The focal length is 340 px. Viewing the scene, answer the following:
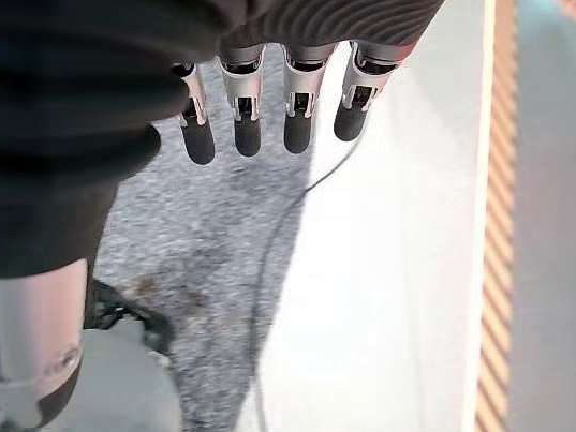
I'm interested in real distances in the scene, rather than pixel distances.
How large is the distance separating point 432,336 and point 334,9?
0.712 metres

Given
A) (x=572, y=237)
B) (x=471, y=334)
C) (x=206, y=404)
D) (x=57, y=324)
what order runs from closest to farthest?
(x=57, y=324) < (x=206, y=404) < (x=471, y=334) < (x=572, y=237)

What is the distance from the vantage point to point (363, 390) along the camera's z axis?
1.990ft

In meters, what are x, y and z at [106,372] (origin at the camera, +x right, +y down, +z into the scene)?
(-0.125, 0.108, 0.227)

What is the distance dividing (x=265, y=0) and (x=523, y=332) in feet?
3.000

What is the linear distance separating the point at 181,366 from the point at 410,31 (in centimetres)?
51.3

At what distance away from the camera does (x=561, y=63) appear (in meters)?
1.069

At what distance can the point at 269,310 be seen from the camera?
0.561 meters

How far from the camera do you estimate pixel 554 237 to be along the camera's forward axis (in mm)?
868

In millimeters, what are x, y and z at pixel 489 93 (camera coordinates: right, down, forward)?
(513, -312, 918)

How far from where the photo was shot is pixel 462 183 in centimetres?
80.4

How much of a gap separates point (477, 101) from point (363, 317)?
0.637 metres

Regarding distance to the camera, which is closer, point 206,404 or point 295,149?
point 295,149

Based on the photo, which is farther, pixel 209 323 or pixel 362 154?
pixel 362 154

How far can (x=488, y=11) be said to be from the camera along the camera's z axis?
1.018 m

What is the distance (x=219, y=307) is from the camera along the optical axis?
1.725 feet

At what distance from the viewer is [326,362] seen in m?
0.588

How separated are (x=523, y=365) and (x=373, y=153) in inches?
21.49

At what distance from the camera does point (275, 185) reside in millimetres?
611

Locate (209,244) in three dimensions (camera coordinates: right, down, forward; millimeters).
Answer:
(-126, 47, 541)

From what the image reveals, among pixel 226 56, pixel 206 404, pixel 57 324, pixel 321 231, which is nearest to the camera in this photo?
pixel 57 324

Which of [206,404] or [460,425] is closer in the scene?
[206,404]

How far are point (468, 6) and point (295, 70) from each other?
1112 millimetres
